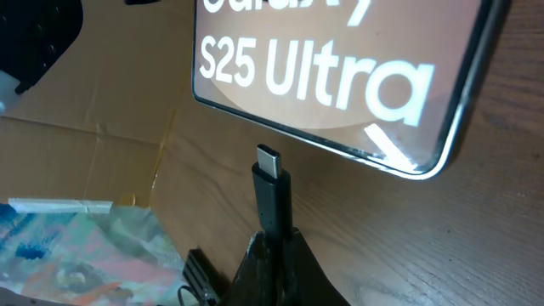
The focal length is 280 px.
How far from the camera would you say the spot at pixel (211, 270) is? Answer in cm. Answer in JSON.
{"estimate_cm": 55.8}
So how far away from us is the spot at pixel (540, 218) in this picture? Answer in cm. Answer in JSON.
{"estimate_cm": 22.5}
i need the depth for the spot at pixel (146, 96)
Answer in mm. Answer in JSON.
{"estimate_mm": 809}
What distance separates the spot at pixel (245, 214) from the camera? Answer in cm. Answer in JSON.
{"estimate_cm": 51.1}
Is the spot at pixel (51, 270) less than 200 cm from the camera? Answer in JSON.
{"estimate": true}
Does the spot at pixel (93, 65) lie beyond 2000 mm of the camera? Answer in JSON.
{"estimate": false}
